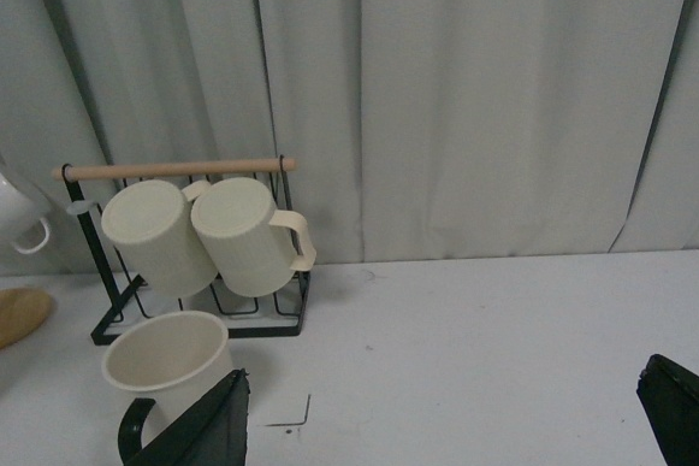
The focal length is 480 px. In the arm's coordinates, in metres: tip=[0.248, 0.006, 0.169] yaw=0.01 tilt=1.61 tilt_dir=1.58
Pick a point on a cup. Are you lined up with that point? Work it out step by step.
Cup: pixel (169, 360)
Spot straight below the gripper: below the picture
Offset right in the picture ~ -0.209 m
Offset up in the picture ~ 0.259 m
Picture right, in the arm's axes = (cos(yaw), sin(yaw)) = (cos(0.01), sin(0.01)) = (1.000, 0.010)
Picture up, in the arm's axes = (-sin(yaw), cos(yaw)) = (-0.010, 1.000)
Move = offset right * picture right + offset up * picture up = -0.209 * (1.000, 0.010) + 0.259 * (-0.010, 1.000) = (-0.212, 0.257) m
Target = tip + move = (0.248, 0.006) + (-0.212, 0.257) = (0.036, 0.263) m
Distance to move = sqrt((-0.212)**2 + 0.257**2) = 0.333 m
Lined up (within 0.02 m)? 0.333 >= 0.02, so no
